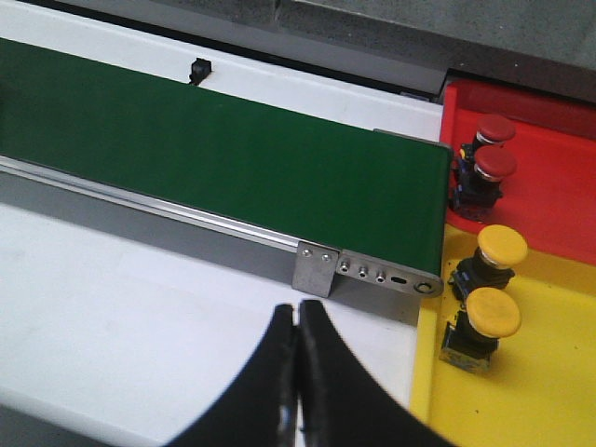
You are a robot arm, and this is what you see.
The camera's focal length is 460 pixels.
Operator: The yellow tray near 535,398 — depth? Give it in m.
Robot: 0.357 m
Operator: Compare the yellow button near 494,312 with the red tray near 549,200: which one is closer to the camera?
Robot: the yellow button
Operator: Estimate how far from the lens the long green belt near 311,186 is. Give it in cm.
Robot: 39.0 cm
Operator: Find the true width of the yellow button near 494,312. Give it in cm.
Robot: 3.5 cm
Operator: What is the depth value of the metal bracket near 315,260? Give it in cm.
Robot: 36.3 cm
